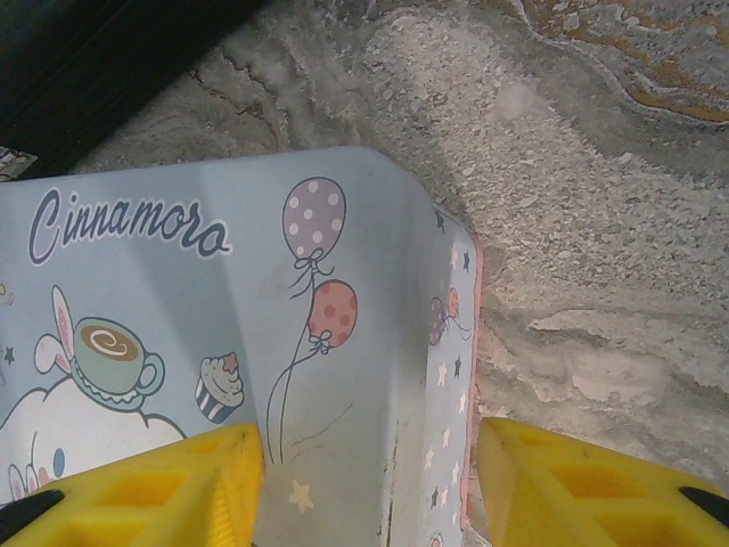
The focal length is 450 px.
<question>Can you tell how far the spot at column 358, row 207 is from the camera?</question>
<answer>Estimated at 3.5 inches.</answer>
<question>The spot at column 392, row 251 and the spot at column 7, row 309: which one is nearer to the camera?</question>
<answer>The closer one is the spot at column 392, row 251.</answer>
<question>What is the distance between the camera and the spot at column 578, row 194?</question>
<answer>Looks like 5.4 inches.</answer>
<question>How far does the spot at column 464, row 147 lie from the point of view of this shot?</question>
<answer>It's roughly 6.1 inches from the lens.</answer>
